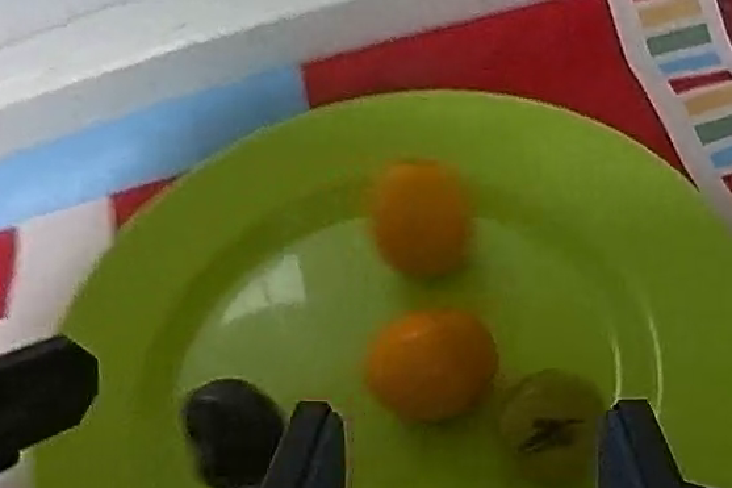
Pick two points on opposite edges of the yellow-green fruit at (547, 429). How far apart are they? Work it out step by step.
Physical size: about 2.8 cm
Edges: (536, 480), (560, 371)
Apparent size = sqrt((560 - 536)^2 + (480 - 371)^2) = 112 px
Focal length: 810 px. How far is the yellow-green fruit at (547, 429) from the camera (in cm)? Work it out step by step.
Depth = focal length * physical size / apparent size = 810 * 2.8 / 112 = 20.2 cm
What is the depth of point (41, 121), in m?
0.313
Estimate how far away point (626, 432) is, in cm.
10.8
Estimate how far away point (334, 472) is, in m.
0.110
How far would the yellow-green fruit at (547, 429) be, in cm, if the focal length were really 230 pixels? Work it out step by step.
Depth = focal length * physical size / apparent size = 230 * 2.8 / 112 = 5.8 cm
